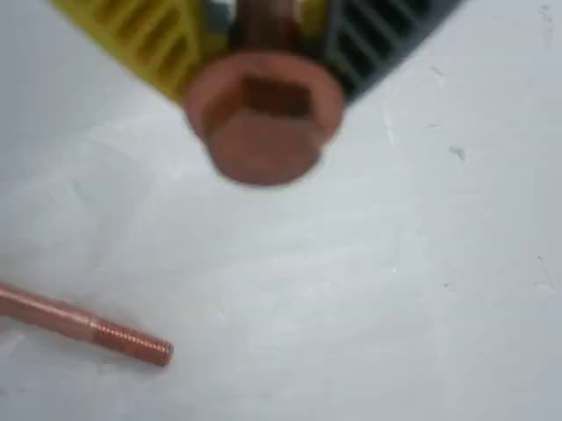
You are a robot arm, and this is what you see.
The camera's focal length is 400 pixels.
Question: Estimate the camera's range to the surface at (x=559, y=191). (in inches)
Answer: 9.8

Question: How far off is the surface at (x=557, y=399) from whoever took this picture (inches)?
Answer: 10.0

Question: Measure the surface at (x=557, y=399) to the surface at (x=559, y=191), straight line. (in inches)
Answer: 5.3

